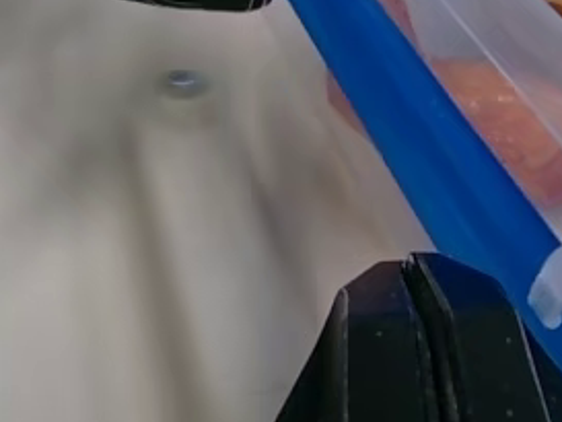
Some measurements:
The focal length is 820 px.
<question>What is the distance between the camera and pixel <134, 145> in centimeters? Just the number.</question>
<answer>21.0</answer>
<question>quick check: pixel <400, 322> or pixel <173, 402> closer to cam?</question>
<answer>pixel <400, 322></answer>
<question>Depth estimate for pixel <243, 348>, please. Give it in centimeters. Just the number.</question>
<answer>16.8</answer>
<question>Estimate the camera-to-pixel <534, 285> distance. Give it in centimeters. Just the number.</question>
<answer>9.6</answer>
